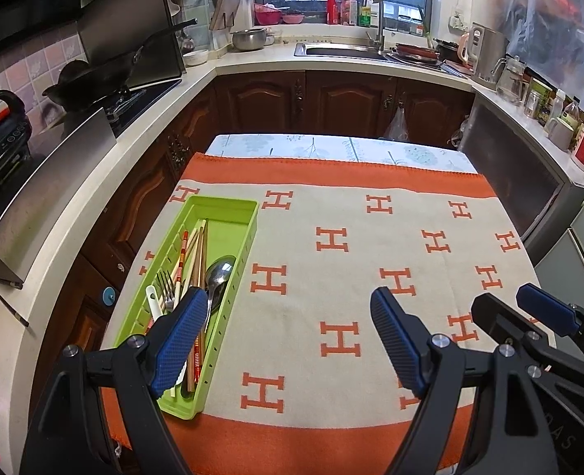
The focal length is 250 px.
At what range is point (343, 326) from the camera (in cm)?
28.9

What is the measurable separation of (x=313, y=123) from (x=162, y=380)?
41.13 inches

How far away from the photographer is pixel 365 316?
0.970ft

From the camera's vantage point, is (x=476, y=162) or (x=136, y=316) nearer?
(x=136, y=316)

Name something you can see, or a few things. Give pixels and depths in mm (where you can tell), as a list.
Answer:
- white spoon [153,301]: 268 mm
- sink [338,50]: 957 mm
- kettle [486,58]
- lime-green utensil tray [231,211]: 379 mm
- metal spoon [219,272]: 318 mm
- wok [91,83]

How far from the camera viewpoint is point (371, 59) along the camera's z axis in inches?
32.37

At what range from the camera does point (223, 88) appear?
84.4cm

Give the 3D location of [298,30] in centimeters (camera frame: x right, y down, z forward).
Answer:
(3.9, -112.6, 104.5)

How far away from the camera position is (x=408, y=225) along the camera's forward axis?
386 millimetres

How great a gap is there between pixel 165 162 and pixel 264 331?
512 mm

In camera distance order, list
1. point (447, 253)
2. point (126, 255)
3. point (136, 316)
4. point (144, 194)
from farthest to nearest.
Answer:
point (144, 194) → point (126, 255) → point (447, 253) → point (136, 316)

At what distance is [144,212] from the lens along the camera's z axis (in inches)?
19.97

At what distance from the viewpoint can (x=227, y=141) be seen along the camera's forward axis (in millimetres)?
570

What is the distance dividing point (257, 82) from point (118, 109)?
52.9cm

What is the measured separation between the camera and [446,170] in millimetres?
494

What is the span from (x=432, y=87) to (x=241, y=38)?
2.900 ft

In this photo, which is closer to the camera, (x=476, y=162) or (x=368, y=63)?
(x=368, y=63)

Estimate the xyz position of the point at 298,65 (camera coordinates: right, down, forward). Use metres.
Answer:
(0.027, -0.628, 0.772)
